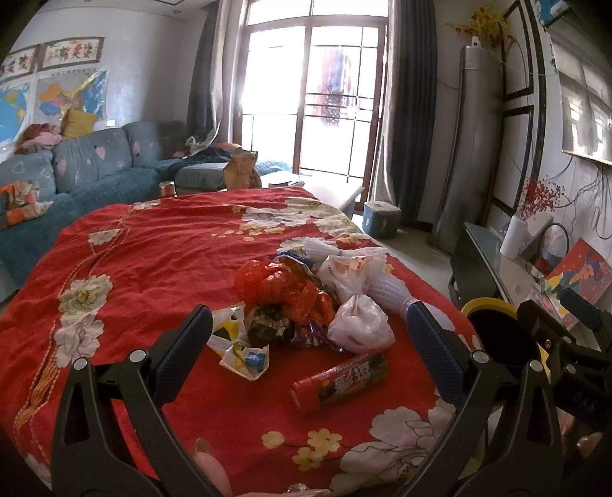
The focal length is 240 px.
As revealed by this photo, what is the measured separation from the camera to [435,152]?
1.787 meters

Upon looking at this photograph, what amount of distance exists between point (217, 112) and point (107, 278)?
2.613 metres

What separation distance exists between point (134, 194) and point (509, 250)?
2.515m

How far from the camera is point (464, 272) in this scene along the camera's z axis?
1.055m

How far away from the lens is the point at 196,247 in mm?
417

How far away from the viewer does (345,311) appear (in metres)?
0.242

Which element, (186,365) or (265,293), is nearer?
(186,365)

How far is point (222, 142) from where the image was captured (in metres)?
2.510

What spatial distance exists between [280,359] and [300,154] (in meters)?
2.528

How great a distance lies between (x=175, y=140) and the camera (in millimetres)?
2460

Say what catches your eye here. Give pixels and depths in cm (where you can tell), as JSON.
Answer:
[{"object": "red candy tube", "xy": [339, 382], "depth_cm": 18.6}, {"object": "knotted white bag", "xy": [359, 325], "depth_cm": 21.6}, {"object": "blue sofa", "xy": [95, 168]}, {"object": "red flowered cloth", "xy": [160, 260], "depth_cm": 37.1}, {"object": "crumpled red wrapper", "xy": [283, 287], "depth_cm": 27.7}]

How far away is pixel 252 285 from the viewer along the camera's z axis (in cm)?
29.7

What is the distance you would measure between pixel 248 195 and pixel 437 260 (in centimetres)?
155.3

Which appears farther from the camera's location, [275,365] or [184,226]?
[184,226]

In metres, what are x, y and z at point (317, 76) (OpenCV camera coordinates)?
(0.122, -1.837, 2.120)

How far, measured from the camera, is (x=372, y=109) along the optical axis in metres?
2.035

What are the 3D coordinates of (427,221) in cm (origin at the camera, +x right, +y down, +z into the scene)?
(118.7, -21.7, 208.1)
